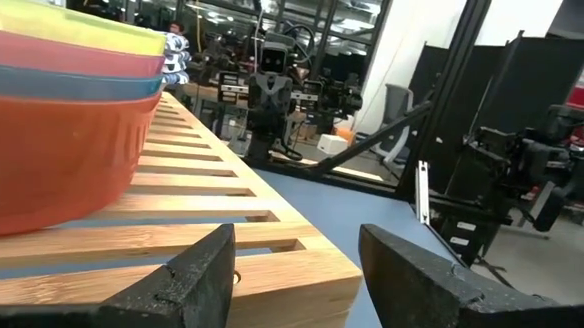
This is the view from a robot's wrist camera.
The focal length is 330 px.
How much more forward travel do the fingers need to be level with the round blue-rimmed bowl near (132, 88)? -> 0.016 m ahead.
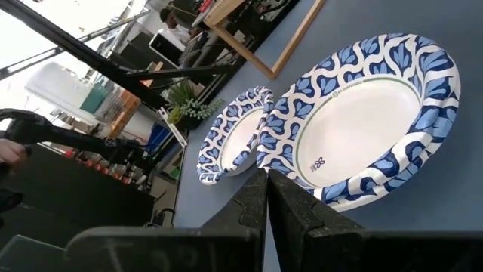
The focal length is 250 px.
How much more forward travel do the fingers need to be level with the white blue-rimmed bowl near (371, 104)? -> 0.140 m ahead.
